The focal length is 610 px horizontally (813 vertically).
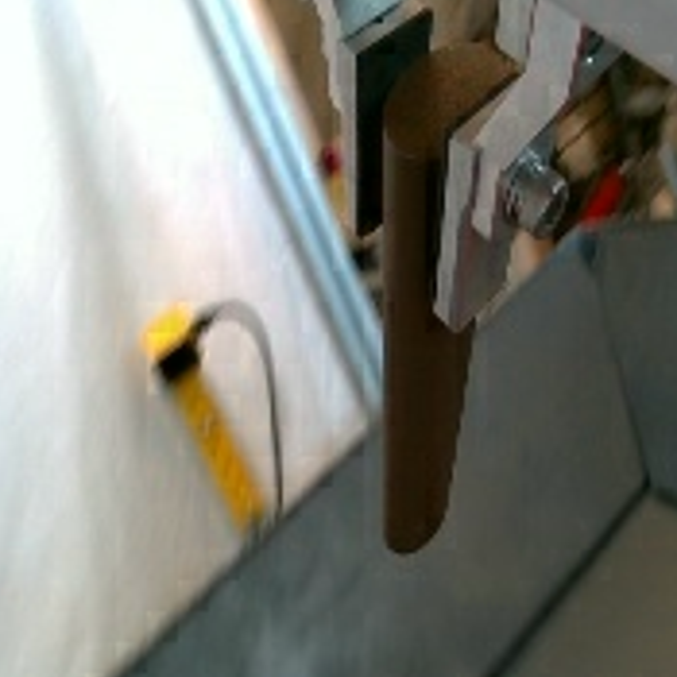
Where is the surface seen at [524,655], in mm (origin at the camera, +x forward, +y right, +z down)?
(508, 161, 207)

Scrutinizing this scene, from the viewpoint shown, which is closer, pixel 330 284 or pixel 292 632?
pixel 292 632

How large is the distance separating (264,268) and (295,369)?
0.088m

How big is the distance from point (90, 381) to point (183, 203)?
157 mm

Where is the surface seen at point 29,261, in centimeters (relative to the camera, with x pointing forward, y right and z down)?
(57.6, -28.2, -5.3)

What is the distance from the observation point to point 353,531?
0.566 metres

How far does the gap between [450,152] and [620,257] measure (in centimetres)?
61.6

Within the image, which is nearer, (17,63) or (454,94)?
(454,94)

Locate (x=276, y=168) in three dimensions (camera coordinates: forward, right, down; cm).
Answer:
(62.7, -6.2, -12.9)

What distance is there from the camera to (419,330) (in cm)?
14.7

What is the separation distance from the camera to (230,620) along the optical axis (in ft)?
1.769

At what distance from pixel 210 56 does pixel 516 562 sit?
1.551 feet

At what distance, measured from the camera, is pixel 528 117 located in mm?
100

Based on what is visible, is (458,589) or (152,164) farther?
(152,164)

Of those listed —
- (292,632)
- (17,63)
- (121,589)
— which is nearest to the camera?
(292,632)

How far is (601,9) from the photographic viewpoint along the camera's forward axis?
0.230 feet

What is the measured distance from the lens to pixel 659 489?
1.810ft

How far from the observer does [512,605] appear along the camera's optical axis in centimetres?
52.6

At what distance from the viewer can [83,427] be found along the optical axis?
1.951 feet

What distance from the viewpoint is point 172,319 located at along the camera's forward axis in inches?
22.18

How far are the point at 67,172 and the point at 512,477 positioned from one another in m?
0.474

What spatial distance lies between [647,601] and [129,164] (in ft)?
1.816

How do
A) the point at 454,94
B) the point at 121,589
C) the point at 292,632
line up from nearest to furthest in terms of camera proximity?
the point at 454,94 < the point at 292,632 < the point at 121,589
